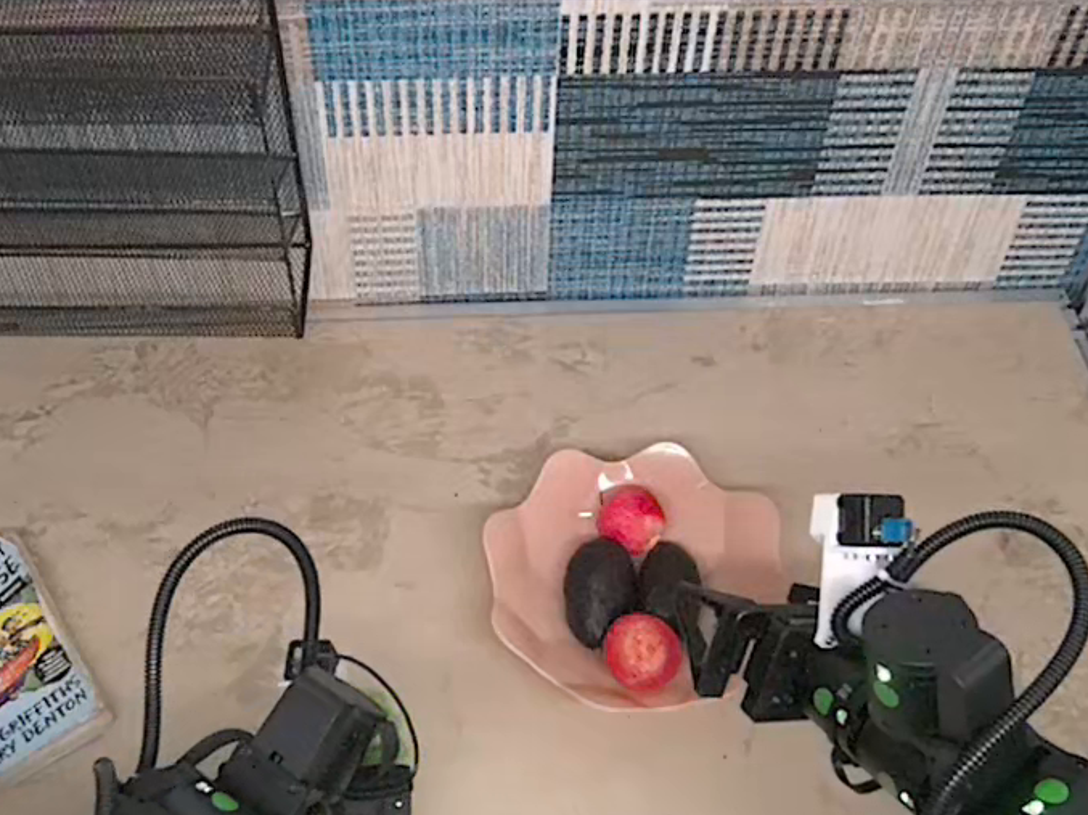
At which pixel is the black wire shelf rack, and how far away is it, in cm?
(60, 156), 112.9 cm
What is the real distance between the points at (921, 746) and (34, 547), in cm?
74.9
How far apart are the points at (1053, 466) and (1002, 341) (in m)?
0.157
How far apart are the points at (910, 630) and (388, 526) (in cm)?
54.1
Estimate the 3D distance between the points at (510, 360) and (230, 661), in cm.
40.4
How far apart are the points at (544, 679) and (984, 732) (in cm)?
37.7
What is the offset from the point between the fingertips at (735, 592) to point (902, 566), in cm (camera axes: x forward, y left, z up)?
-12.6, -6.8, 3.2
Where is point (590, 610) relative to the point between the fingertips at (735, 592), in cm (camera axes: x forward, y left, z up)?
14.1, 8.3, -3.3
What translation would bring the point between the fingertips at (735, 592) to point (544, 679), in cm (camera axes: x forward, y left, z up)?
9.9, 12.2, -7.9
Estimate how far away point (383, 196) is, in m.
1.172
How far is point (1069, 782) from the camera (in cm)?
60.6
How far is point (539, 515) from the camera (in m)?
1.019
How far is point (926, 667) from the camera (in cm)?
59.9
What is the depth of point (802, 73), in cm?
107.9
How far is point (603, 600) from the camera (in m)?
0.954
